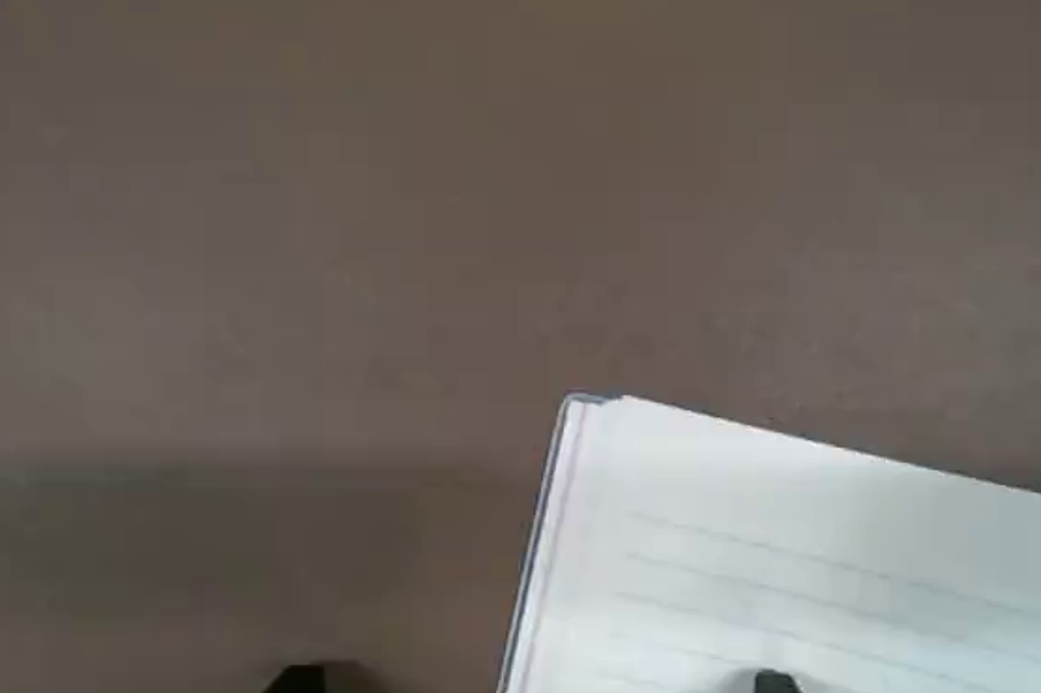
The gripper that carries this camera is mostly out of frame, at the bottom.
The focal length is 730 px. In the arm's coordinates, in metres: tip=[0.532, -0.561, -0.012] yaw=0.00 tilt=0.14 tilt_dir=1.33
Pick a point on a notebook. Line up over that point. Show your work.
Notebook: at (972, 630)
Where the gripper would land: (543, 678)
Gap right in the image ≈ 0.083 m
Gap up in the image ≈ 0.014 m
Image right, in the arm's axes = (cos(yaw), sin(yaw)) = (cos(0.00), sin(0.00)) = (1.000, 0.000)
Image up, in the arm's axes = (-sin(yaw), cos(yaw)) = (0.000, 1.000)
Move = gap right * image right + gap up * image up = 0.083 * (1.000, 0.000) + 0.014 * (0.000, 1.000) = (0.083, 0.014) m
Target = tip + move = (0.532, -0.561) + (0.083, 0.014) = (0.615, -0.547) m
Length of the move = sqrt(0.083^2 + 0.014^2) = 0.084 m
Lined up before moving (within 0.02 m)? 0.084 >= 0.02, so no
